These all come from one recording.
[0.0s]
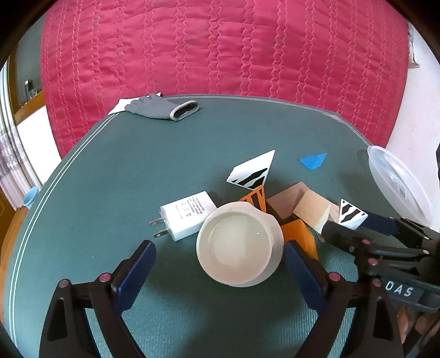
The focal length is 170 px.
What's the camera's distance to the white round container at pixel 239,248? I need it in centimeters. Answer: The image puts the white round container at pixel 239,248 at a depth of 10.8 cm.
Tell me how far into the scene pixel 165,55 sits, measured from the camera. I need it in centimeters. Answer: The estimated depth of pixel 165,55 from the camera is 35.9 cm.
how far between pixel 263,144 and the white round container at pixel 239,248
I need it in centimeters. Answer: Taking depth into account, pixel 263,144 and the white round container at pixel 239,248 are 19.7 cm apart.
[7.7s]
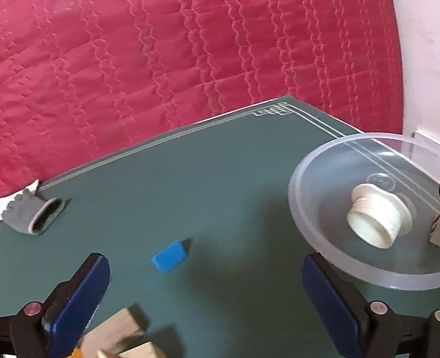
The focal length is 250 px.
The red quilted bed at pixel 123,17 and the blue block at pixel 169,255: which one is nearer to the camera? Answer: Comparing the red quilted bed at pixel 123,17 and the blue block at pixel 169,255, the smaller distance from the camera belongs to the blue block.
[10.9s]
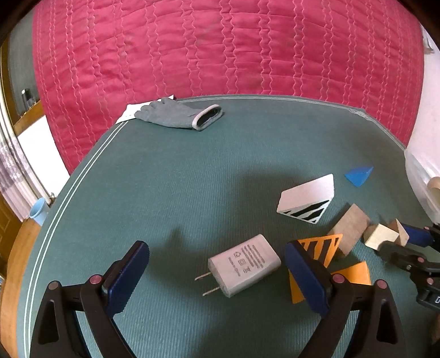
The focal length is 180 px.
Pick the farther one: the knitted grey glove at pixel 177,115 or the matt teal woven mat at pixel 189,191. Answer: Of the two, the knitted grey glove at pixel 177,115 and the matt teal woven mat at pixel 189,191, the farther is the knitted grey glove.
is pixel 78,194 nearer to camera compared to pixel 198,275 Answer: No.
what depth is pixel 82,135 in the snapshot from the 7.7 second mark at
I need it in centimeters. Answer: Pixel 82,135 in the snapshot from the 7.7 second mark lies at roughly 50.0 cm from the camera.
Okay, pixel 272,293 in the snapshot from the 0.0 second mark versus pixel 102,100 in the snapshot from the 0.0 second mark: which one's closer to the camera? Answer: In the comparison between pixel 272,293 in the snapshot from the 0.0 second mark and pixel 102,100 in the snapshot from the 0.0 second mark, the closer to the camera is pixel 272,293 in the snapshot from the 0.0 second mark.
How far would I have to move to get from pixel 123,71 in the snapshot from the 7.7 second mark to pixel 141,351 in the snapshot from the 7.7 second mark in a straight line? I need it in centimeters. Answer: The distance of pixel 123,71 in the snapshot from the 7.7 second mark from pixel 141,351 in the snapshot from the 7.7 second mark is about 50.3 cm.
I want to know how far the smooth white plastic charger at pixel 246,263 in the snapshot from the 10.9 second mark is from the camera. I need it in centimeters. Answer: Looking through the camera, the smooth white plastic charger at pixel 246,263 in the snapshot from the 10.9 second mark is about 10.4 cm away.
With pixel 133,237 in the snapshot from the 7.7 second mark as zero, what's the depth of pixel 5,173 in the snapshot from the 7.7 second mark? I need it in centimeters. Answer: Relative to the camera, pixel 5,173 in the snapshot from the 7.7 second mark is deeper than pixel 133,237 in the snapshot from the 7.7 second mark by 18.3 cm.
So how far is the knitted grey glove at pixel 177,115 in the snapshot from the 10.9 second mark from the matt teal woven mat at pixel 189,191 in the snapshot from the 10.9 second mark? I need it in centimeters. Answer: The distance from the knitted grey glove at pixel 177,115 in the snapshot from the 10.9 second mark to the matt teal woven mat at pixel 189,191 in the snapshot from the 10.9 second mark is 18.2 cm.
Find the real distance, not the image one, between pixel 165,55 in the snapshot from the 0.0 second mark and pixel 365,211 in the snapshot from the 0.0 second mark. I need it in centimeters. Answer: The distance of pixel 165,55 in the snapshot from the 0.0 second mark from pixel 365,211 in the snapshot from the 0.0 second mark is about 59.6 cm.
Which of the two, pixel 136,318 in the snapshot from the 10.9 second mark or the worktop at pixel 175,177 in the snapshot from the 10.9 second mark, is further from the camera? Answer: Of the two, pixel 136,318 in the snapshot from the 10.9 second mark and the worktop at pixel 175,177 in the snapshot from the 10.9 second mark, the farther is the worktop at pixel 175,177 in the snapshot from the 10.9 second mark.
